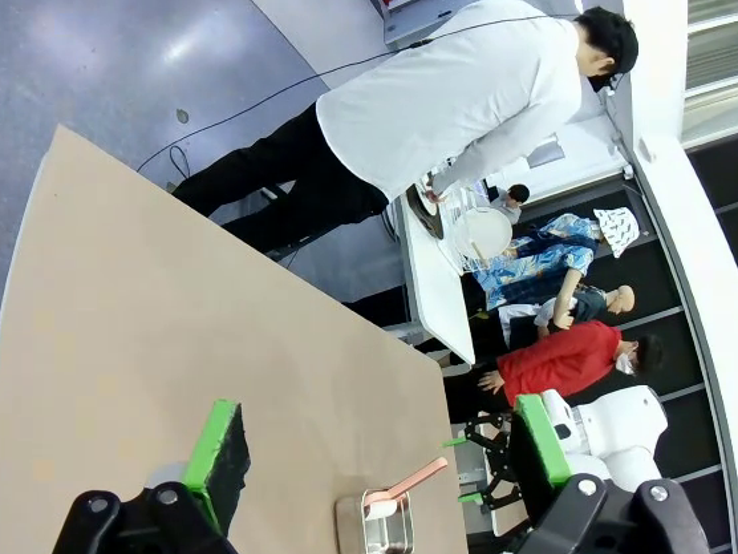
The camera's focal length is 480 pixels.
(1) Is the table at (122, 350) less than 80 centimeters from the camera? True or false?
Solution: True
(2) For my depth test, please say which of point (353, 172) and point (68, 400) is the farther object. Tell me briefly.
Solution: Point (353, 172) lies farther out.
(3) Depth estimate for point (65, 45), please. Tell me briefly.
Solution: I'd estimate 126.3 centimeters.
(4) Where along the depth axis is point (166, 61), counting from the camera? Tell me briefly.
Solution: The depth is 175.4 centimeters.
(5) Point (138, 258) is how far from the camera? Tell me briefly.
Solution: Looks like 49.1 centimeters.
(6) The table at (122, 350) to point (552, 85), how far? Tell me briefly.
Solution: roughly 102.2 centimeters
